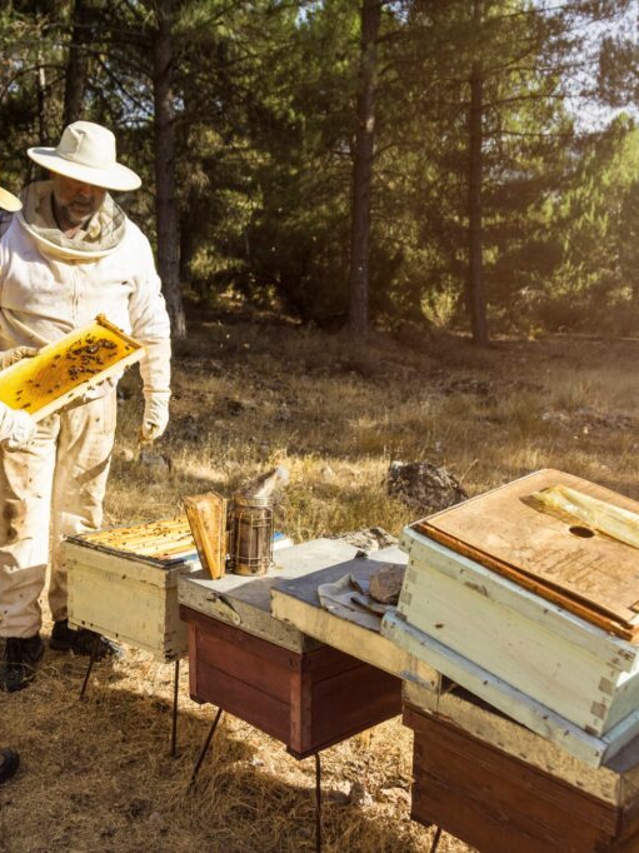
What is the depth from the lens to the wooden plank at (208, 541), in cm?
329.1
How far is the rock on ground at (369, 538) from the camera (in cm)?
380.9
